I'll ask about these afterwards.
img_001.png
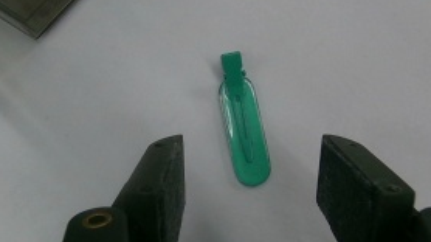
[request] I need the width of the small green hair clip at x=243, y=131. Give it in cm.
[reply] 1.5 centimeters.
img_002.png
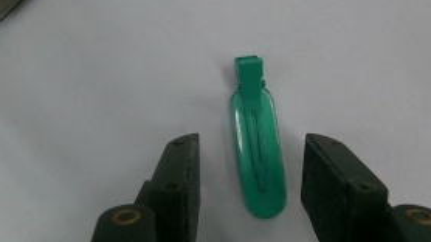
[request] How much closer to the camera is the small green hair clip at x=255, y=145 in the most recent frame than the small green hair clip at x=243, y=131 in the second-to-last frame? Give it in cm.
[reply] 2.5 centimeters.
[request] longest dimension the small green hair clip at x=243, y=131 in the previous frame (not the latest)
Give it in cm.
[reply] 5.3 centimeters.
